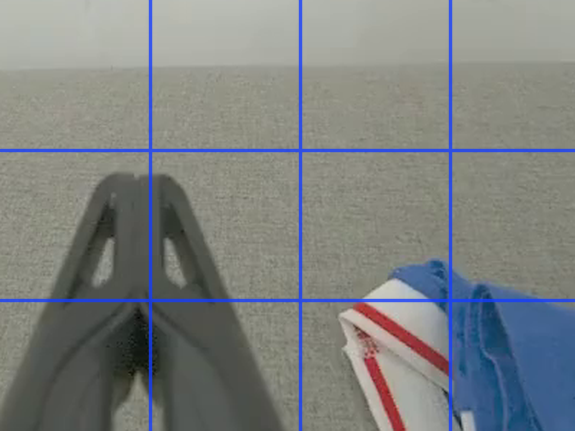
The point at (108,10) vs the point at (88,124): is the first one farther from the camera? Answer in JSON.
{"result": true}
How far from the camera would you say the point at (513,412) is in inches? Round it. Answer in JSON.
{"result_in": 9}
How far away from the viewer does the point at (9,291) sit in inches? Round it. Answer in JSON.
{"result_in": 12}
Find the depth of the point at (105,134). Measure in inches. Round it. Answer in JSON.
{"result_in": 16}
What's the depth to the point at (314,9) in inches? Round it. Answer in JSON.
{"result_in": 24}
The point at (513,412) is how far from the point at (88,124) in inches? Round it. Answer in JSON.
{"result_in": 11}
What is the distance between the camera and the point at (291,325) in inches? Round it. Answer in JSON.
{"result_in": 11}
